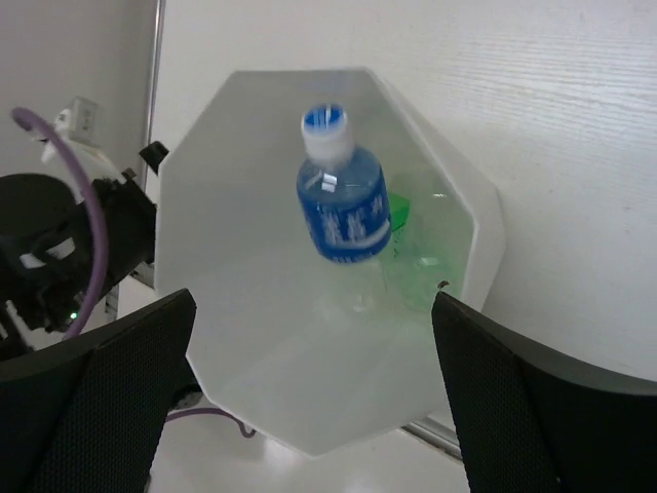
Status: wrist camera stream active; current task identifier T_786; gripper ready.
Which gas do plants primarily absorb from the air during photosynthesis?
Carbon dioxide.
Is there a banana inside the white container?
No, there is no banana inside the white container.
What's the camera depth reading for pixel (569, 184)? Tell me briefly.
Pixel (569, 184) appears at a camera distance of 38.4 centimetres.
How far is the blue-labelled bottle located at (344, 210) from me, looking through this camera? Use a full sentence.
Relative to the camera, the blue-labelled bottle located at (344, 210) sits at a depth of 26.3 centimetres.
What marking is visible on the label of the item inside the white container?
The label bears white characters on a blue background.
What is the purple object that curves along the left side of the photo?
A cable.
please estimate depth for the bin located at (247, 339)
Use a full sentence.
The bin located at (247, 339) is at a depth of 31.1 centimetres.
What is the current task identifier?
T_786
